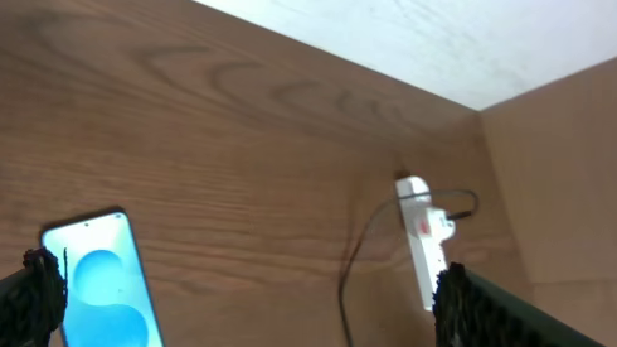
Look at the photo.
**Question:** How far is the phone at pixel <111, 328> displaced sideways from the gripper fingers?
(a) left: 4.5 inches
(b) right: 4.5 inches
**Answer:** a

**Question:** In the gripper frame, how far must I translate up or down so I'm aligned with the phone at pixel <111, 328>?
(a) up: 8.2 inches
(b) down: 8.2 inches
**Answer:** b

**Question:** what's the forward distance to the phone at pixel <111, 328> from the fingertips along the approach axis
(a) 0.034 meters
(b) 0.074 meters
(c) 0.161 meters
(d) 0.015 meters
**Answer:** c

